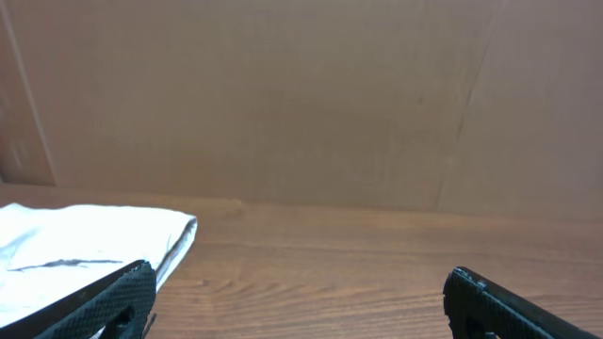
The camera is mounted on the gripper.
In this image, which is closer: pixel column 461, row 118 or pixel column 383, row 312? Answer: pixel column 383, row 312
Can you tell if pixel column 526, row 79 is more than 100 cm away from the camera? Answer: no
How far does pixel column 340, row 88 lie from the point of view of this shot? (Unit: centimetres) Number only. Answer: 57.5
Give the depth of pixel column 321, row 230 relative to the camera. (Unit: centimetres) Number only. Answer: 57.9
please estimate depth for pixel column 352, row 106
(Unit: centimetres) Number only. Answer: 59.1
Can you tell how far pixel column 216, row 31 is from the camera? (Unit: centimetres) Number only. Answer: 52.3
